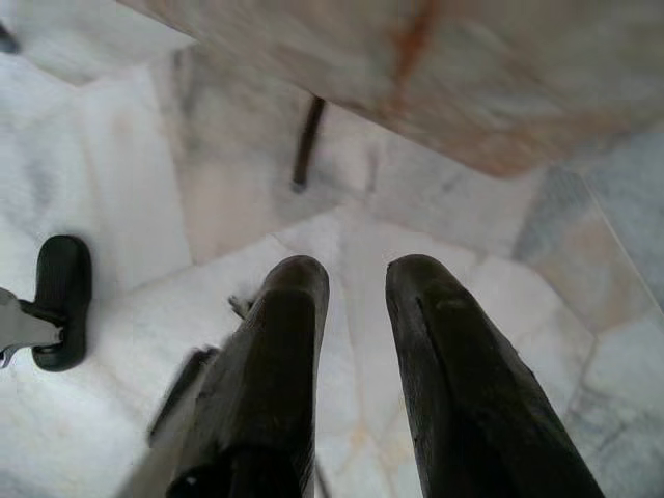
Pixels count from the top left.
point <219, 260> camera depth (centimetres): 66.1
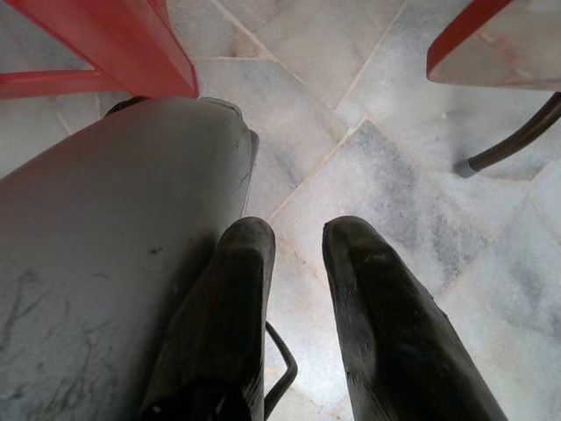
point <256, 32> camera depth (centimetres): 50.7
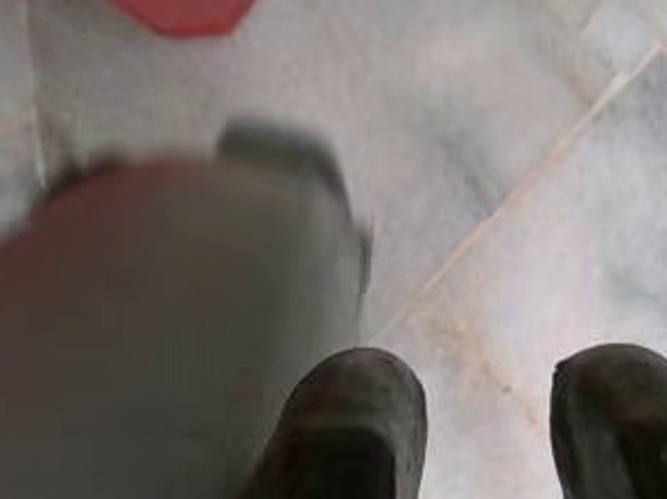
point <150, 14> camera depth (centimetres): 51.2
